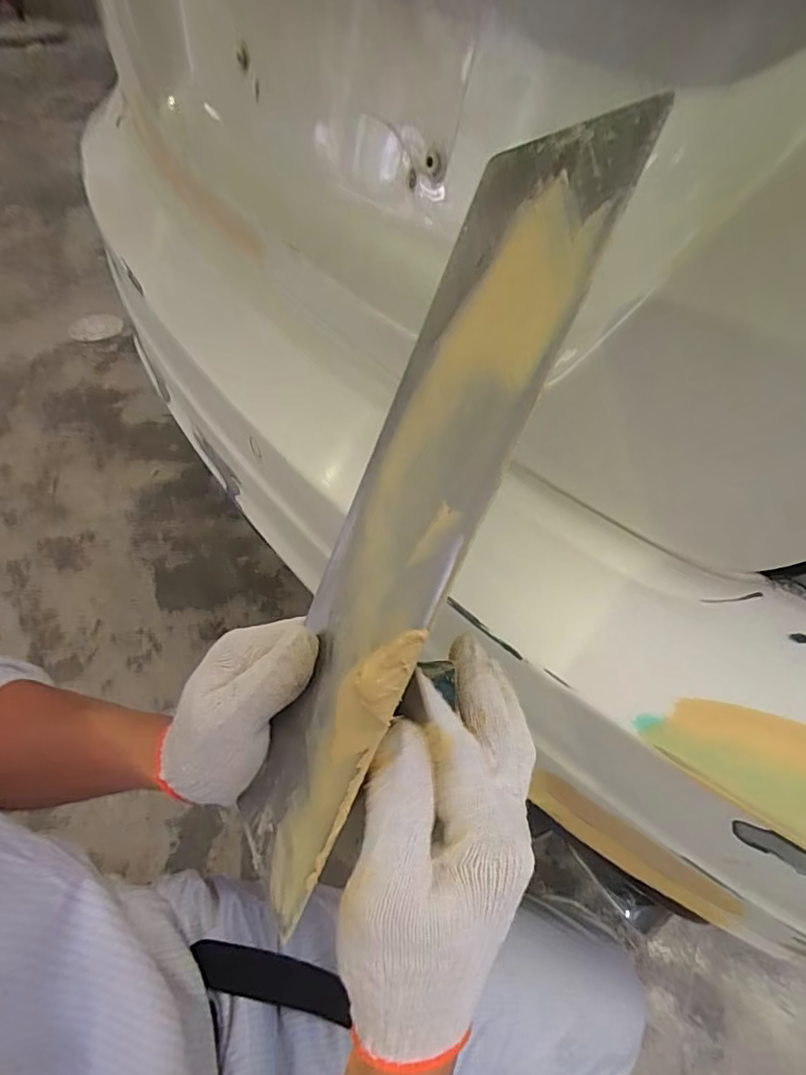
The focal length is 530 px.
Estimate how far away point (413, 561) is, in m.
0.223
